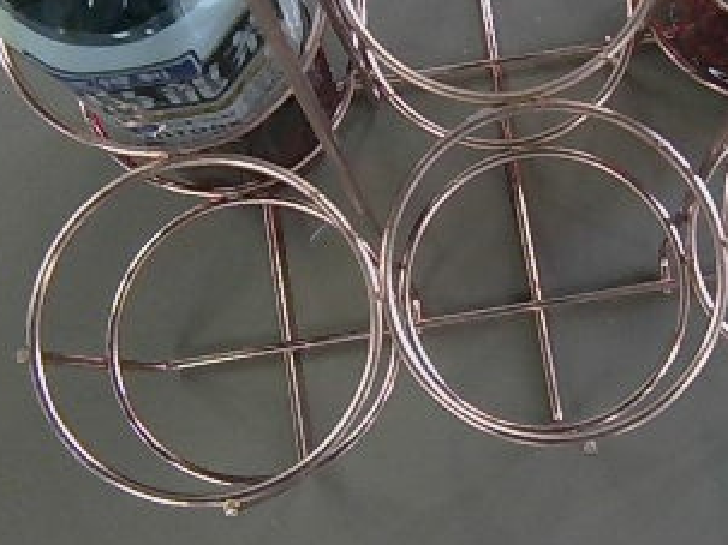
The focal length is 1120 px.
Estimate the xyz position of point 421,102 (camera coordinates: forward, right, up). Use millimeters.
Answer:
(402, 21, 61)

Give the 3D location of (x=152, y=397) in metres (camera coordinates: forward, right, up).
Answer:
(0.399, -0.072, -0.043)

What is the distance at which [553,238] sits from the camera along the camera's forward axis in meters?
0.390

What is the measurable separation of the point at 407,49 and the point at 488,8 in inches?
1.30

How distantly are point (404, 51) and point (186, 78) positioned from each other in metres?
0.175

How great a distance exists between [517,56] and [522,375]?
114 millimetres

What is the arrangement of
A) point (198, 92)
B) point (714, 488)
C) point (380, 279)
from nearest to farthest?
point (198, 92)
point (380, 279)
point (714, 488)

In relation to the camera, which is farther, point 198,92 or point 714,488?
point 714,488

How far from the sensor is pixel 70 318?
40.6 centimetres

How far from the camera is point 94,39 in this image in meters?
0.225

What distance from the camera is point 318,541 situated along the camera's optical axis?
1.269ft

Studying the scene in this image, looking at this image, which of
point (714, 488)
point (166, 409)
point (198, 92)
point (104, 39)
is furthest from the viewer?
point (166, 409)

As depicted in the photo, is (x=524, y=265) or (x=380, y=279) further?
(x=524, y=265)

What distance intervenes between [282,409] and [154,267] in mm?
67

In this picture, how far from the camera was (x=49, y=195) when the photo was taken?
16.21 inches

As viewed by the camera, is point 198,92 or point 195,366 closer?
point 198,92

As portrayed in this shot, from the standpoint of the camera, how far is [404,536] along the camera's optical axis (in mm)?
384

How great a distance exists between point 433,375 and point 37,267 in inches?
7.38

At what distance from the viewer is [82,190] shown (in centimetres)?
41.1

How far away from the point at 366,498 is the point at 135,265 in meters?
0.113

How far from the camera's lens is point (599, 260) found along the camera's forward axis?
38.7 cm

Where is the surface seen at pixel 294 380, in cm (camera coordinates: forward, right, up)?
(39.2, -2.4, -3.7)

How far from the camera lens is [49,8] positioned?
0.222m
